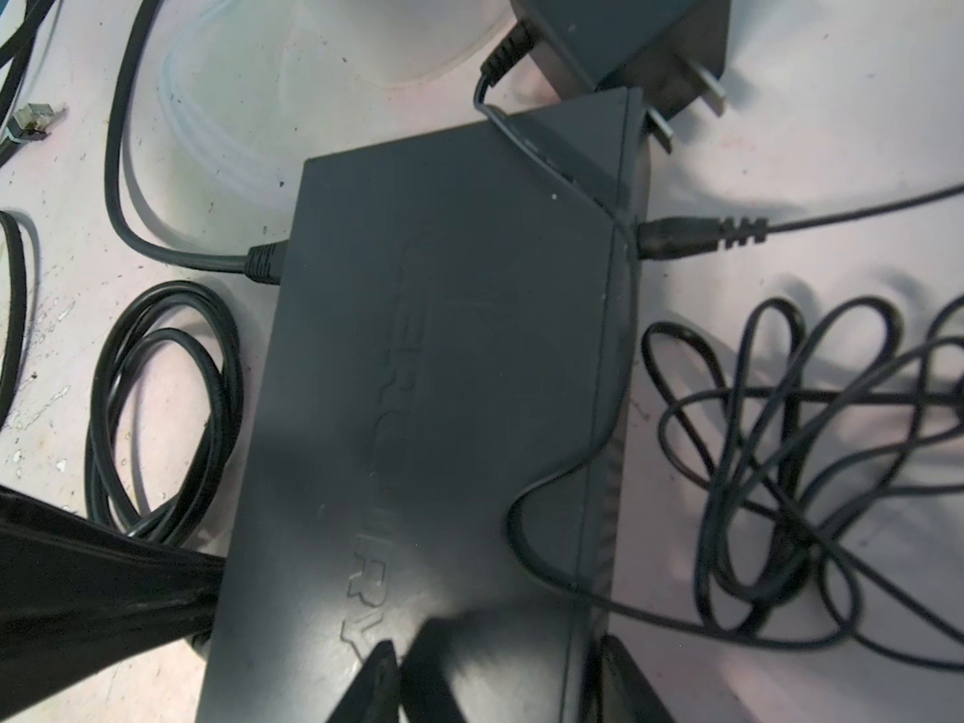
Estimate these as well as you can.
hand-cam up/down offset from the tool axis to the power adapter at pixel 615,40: Up: 11.2 centimeters
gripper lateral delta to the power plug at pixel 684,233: Right: 4.3 centimeters
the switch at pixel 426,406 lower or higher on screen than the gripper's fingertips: Higher
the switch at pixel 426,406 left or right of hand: Left
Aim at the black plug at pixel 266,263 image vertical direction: Up
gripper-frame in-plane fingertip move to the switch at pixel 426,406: Left: 1.3 centimeters and up: 4.3 centimeters
